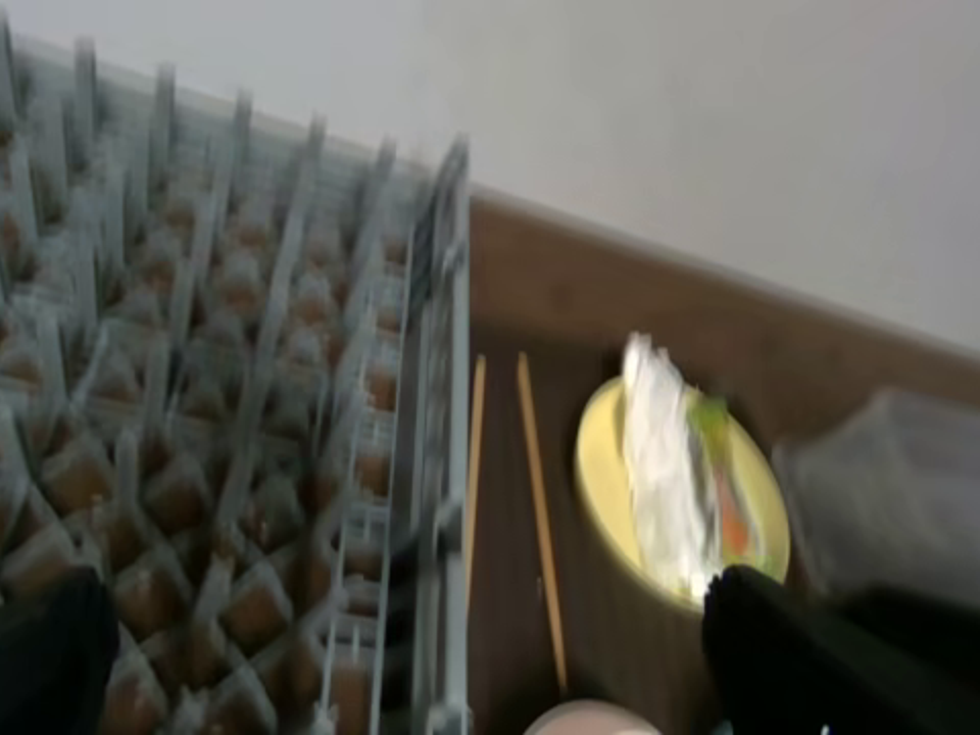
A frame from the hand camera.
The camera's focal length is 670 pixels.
Does the yellow plate at (603, 472) lie on the left-hand or right-hand side of the gripper?
I'd say right.
what's the forward distance to the chopstick at (525, 378) from the fingertips along the gripper's axis
Around 39.3cm to go.
how far away is the yellow plate at (603, 472) from the camera in this shot
Its depth is about 49.5cm.
left or right for the chopstick at (525, 378)
My answer: right.
